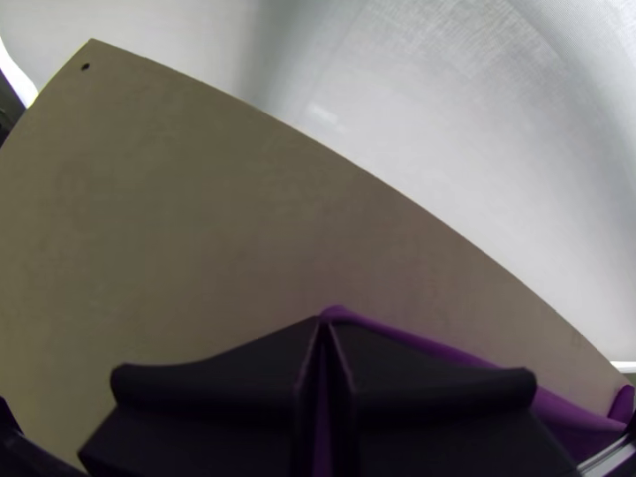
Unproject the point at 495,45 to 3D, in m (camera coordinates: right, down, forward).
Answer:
(0.114, -0.126, 0.143)

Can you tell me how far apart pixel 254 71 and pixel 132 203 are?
17.3cm

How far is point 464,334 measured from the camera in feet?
0.653

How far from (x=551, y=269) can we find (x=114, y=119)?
508 millimetres

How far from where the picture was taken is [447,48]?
163 millimetres

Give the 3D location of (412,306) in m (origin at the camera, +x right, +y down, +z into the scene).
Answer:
(0.062, 0.044, 0.189)

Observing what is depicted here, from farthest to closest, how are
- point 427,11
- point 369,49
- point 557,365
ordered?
point 557,365, point 369,49, point 427,11

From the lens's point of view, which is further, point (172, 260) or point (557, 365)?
point (557, 365)

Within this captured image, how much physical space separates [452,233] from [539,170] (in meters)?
0.113

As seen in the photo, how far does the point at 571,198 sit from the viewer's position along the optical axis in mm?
219

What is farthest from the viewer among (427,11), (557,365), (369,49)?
(557,365)

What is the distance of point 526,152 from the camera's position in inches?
8.18

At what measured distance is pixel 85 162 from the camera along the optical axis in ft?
0.458

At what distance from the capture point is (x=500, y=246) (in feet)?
1.133

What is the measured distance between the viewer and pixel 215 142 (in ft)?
0.556

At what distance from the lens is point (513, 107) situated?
0.178 metres

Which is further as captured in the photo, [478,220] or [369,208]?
[478,220]

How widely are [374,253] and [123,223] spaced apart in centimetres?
15.0

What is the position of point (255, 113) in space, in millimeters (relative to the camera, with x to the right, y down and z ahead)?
(-40, -80, 181)

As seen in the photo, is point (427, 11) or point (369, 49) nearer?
point (427, 11)

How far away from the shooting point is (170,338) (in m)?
0.139

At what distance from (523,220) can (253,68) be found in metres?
0.321

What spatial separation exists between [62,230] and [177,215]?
2.92 inches
